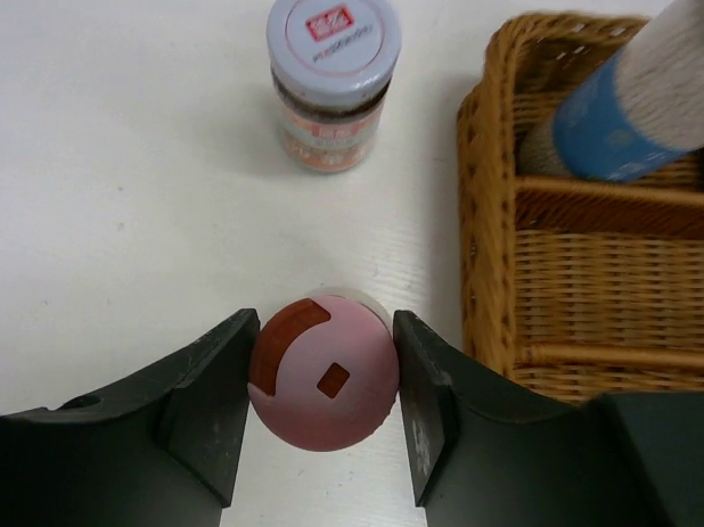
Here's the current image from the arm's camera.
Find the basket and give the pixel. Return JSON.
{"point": [490, 254]}
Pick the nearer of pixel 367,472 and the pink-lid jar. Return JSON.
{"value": "pink-lid jar"}
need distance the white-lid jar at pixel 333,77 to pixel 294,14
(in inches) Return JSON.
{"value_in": 1.4}
